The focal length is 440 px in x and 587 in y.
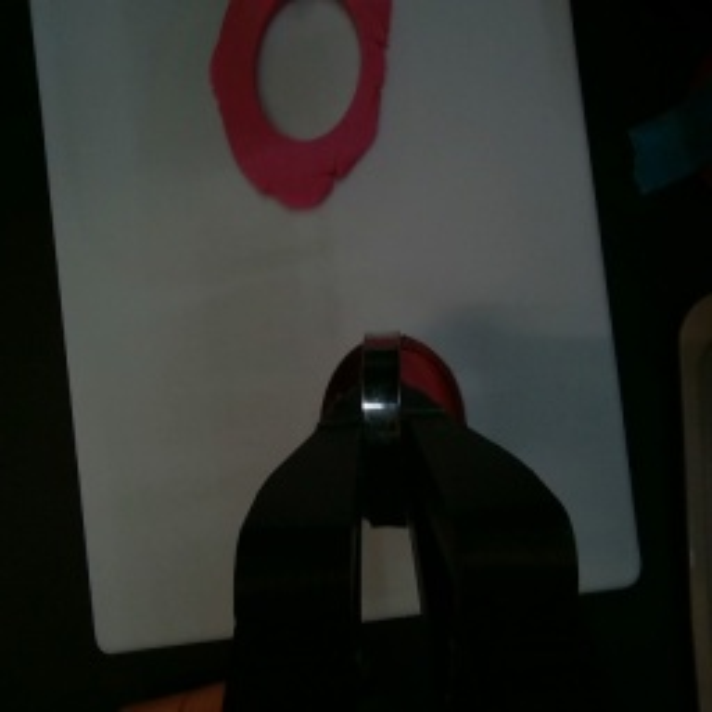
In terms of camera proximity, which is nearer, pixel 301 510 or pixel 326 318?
pixel 301 510

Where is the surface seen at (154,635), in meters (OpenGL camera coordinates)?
(-0.098, -0.103, -0.212)

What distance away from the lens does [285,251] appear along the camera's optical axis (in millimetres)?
207

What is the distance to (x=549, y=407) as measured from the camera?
0.614 ft

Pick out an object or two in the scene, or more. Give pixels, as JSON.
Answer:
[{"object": "dough ring", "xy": [301, 98]}, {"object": "metal cutter", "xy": [390, 382]}]

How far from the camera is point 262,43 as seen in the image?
21.1 centimetres

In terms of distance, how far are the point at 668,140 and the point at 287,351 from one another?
17.9 centimetres

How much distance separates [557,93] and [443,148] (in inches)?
2.05

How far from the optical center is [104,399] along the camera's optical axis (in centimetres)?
21.9

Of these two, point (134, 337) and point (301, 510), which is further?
point (134, 337)

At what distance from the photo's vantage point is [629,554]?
18.1 centimetres

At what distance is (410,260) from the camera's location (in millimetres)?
198

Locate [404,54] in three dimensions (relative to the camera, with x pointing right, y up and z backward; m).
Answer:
(0.024, 0.105, -0.200)

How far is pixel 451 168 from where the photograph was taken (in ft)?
0.642

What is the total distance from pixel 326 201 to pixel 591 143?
0.118m

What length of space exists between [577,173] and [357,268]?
101 mm

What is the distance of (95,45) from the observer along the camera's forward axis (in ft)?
0.736
